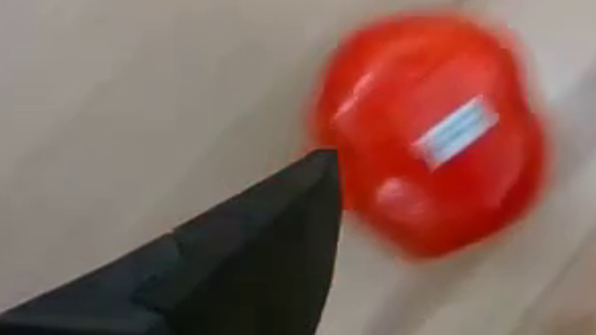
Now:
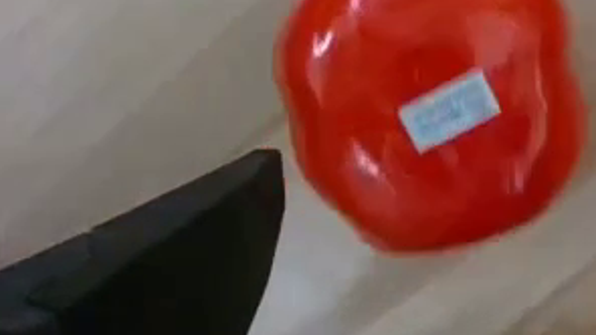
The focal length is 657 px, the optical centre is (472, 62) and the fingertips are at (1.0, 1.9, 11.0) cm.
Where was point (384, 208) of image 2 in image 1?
[411, 218]
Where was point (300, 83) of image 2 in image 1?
[333, 132]
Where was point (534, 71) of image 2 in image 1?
[507, 100]
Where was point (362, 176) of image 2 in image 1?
[393, 193]
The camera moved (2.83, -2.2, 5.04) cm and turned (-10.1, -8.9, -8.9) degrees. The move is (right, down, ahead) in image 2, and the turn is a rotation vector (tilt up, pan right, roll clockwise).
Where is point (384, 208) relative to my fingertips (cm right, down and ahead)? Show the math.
Same point in image 1: (411, 218)
Lens distortion: small
With the camera's turn undone = (411, 218) rotated by (10.1, 8.9, 8.9) degrees = (500, 96)
Shift in x = 500 − 384 = 116 px
Pixels from centre = 500 − 472 = 28 px
Depth = (focal length × move right − pixels from centre × move ahead) ÷ shift = (657 × 2.83 − 28 × 5.04) ÷ 116 = (1859.31 − 141.12) ÷ 116 = 1718.19 ÷ 116 = 14.8 cm
Right of the camera = (x − centre x) × depth ÷ focal length = (384 − 472) × 14.8 ÷ 657 = -2.0 cm
Down from the camera = (y − centre y) × depth ÷ focal length = (208 − 62) × 14.8 ÷ 657 = 3.3 cm
From the fingertips = (right, down, depth) − fingertips = (-2.0, 3.3, 14.8) − (1.0, 1.9, 11.0) = (-3.0, 1.4, 3.8) cm
Is that point where the fingertips would close? no
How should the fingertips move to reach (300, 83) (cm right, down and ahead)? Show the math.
Same point in image 1: (333, 132)
Lens distortion: small
With the camera's turn undone = (333, 132) rotated by (10.1, 8.9, 8.9) degrees = (437, 2)
Shift in x = 437 − 300 = 137 px
Pixels from centre = 437 − 472 = -35 px
Depth = (focal length × move right − pixels from centre × move ahead) ÷ shift = (657 × 2.83 − (-35) × 5.04) ÷ 137 = (1859.31 − (-176.4)) ÷ 137 = 2035.71 ÷ 137 = 14.9 cm
Right of the camera = (x − centre x) × depth ÷ focal length = (300 − 472) × 14.9 ÷ 657 = -3.9 cm
Down from the camera = (y − centre y) × depth ÷ focal length = (83 − 62) × 14.9 ÷ 657 = 0.5 cm
From the fingertips = (right, down, depth) − fingertips = (-3.9, 0.5, 14.9) − (1.0, 1.9, 11.0) = (-4.9, -1.4, 3.9) cm
Is that point where the fingertips would close? no
